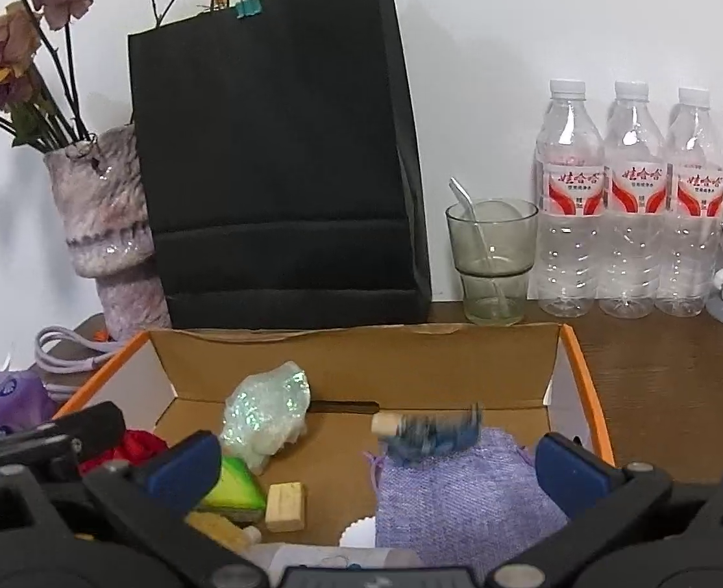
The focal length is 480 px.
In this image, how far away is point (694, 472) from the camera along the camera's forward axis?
246 millimetres

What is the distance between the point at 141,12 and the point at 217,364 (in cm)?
42.7

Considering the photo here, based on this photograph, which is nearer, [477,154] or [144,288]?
[477,154]

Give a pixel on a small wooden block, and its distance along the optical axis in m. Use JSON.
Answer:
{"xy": [287, 507], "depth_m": 0.268}

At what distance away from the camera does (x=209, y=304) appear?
46.0 centimetres

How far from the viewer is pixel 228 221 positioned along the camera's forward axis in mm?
424

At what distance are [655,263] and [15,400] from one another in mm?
590

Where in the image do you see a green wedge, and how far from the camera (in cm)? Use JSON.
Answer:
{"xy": [232, 494], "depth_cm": 26.6}

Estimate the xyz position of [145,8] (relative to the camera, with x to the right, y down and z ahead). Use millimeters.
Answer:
(-256, -340, 456)

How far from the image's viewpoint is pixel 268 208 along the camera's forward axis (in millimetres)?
410

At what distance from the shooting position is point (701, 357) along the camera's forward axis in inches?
13.97

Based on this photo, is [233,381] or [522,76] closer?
[233,381]

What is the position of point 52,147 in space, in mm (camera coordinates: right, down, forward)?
(-347, -168, 445)

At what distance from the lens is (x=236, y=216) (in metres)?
0.420

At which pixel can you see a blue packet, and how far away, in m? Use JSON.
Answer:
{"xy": [433, 435], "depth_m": 0.284}

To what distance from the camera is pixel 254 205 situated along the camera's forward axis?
412 millimetres

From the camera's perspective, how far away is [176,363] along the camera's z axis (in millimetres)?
387

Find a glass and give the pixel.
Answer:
(492, 269)

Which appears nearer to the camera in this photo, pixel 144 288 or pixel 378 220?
pixel 378 220

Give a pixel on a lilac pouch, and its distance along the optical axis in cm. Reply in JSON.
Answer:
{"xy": [463, 497], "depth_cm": 23.7}

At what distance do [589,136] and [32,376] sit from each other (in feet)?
1.738

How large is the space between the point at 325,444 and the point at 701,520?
29.5cm
